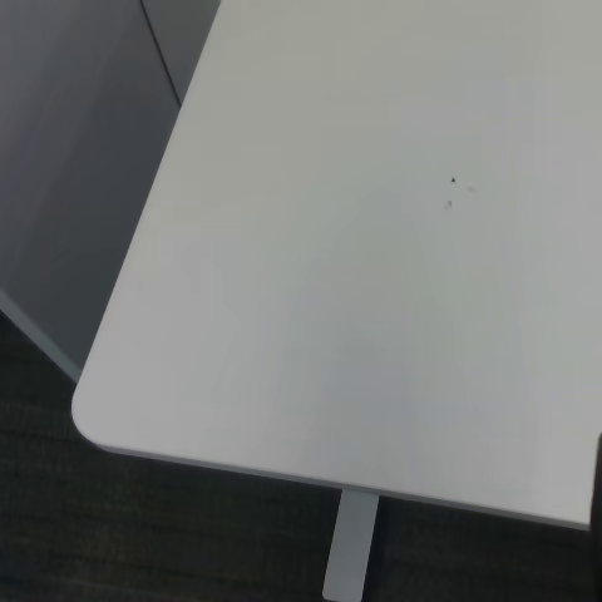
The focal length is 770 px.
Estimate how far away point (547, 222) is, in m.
0.56
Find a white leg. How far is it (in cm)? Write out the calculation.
Position in the image: (349, 552)
Endpoints: (331, 544), (369, 551)
Apparent size = sqrt((369 - 331)^2 + (551 - 544)^2) = 39 px
Real size: about 5.7 cm
Distance from the camera = focal length * real size / apparent size = 770 * 5.7 / 39 = 112.5 cm
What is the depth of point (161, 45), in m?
1.10
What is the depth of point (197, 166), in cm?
58.9
